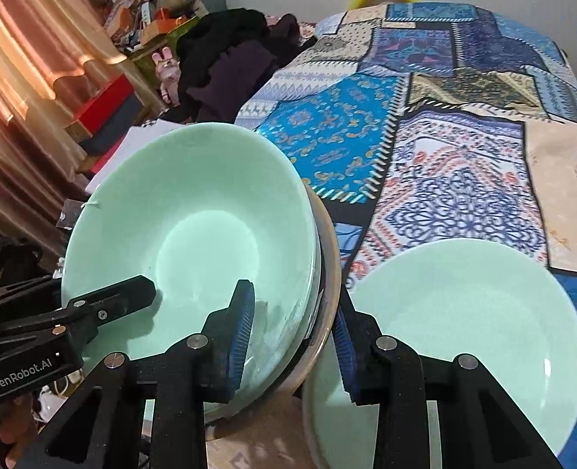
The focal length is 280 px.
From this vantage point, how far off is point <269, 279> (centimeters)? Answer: 13.5
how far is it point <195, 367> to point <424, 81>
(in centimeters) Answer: 42.1
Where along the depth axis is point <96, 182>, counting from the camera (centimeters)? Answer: 62.0
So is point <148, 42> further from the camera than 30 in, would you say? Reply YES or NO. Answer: YES
